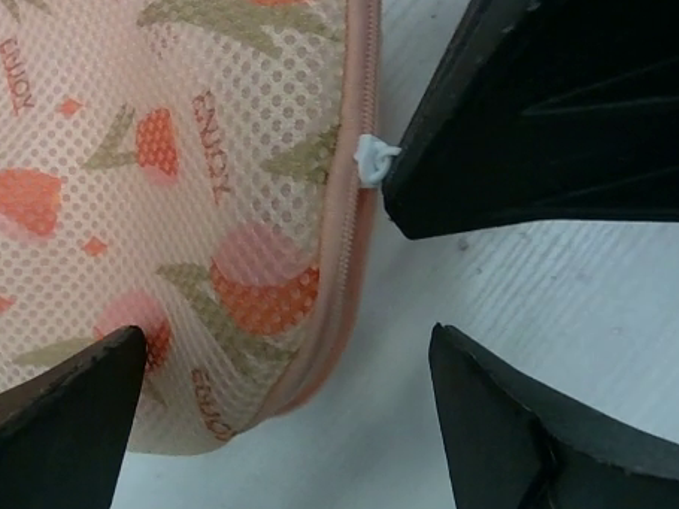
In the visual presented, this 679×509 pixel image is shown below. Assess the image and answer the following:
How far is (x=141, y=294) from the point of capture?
148 mm

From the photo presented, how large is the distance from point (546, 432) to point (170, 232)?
0.310ft

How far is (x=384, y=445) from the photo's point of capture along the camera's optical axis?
0.204m

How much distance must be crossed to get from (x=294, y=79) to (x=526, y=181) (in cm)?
4.9

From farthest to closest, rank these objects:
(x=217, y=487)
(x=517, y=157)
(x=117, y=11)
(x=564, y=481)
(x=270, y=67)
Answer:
(x=217, y=487), (x=117, y=11), (x=270, y=67), (x=517, y=157), (x=564, y=481)

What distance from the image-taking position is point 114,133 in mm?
147

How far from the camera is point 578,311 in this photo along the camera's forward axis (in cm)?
19.4

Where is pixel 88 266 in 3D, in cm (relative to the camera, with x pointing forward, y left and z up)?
(15.4, 6.7, -0.3)

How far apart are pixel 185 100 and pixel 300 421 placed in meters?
0.123

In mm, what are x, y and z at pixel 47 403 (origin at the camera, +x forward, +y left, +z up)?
(92, 47, -24)

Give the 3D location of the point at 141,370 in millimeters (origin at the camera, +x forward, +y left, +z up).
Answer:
(141, 48, -28)

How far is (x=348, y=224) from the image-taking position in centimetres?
11.4

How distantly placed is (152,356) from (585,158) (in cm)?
11.0

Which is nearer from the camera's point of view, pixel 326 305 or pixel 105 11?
pixel 326 305

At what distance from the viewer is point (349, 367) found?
0.203 meters

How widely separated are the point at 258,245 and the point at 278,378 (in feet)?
0.098

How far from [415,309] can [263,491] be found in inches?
3.36

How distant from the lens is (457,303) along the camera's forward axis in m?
0.197

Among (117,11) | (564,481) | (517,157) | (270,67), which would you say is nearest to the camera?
(564,481)

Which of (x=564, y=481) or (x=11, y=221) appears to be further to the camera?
(x=11, y=221)

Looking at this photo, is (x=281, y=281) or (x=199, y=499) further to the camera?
(x=199, y=499)

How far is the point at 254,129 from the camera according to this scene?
11.9cm

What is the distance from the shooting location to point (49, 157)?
152mm
